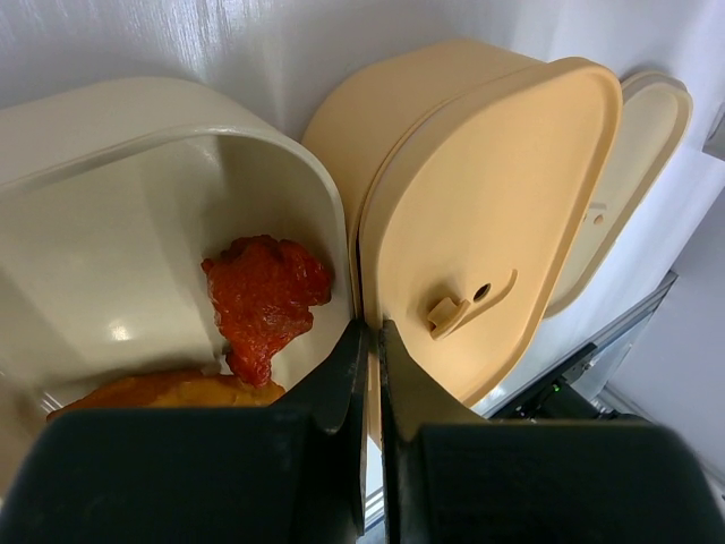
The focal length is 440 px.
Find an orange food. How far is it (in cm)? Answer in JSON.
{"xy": [265, 282], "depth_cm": 12.6}
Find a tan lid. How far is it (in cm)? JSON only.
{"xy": [658, 102], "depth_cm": 26.9}
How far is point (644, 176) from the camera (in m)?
0.318
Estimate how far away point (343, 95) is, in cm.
13.5
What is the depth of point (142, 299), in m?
0.139
